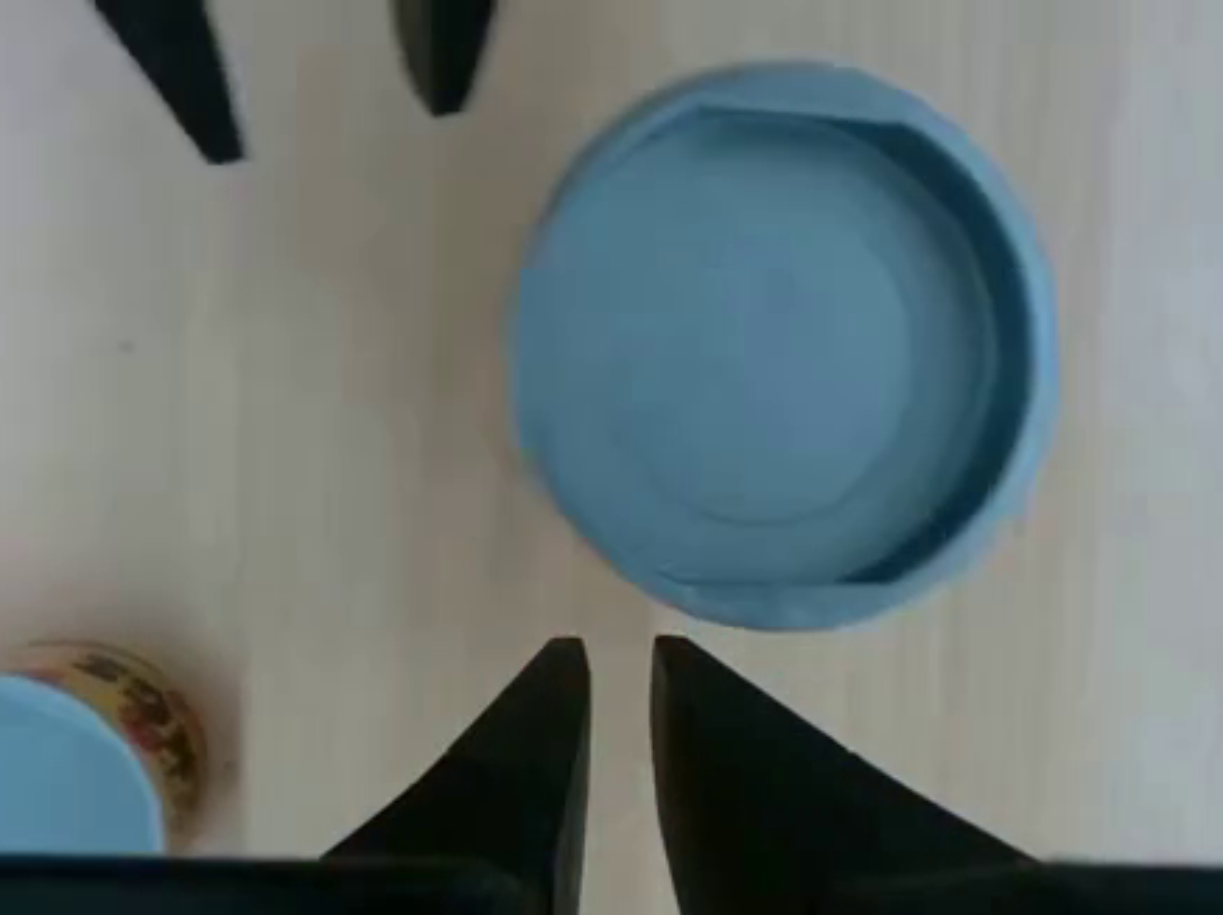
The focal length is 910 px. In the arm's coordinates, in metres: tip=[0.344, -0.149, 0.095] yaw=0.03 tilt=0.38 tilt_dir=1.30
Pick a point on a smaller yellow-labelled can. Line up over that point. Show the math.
Smaller yellow-labelled can: pixel (4, 798)
Spot straight below the gripper: (551, 623)
Offset right in the image ~ -0.104 m
Offset up in the image ~ -0.037 m
Image right, in the arm's axes = (cos(yaw), sin(yaw)) = (cos(0.03), sin(0.03)) = (1.000, 0.030)
Image up, in the arm's axes = (-sin(yaw), cos(yaw)) = (-0.030, 1.000)
Move = offset right * image right + offset up * image up = -0.104 * (1.000, 0.030) + (-0.037) * (-0.030, 1.000) = (-0.103, -0.040) m
Target = tip + move = (0.344, -0.149) + (-0.103, -0.040) = (0.241, -0.189) m
Length of the move = sqrt((-0.103)**2 + (-0.040)**2) = 0.110 m
Lined up before the move (within 0.02 m)? 0.110 >= 0.02, so no
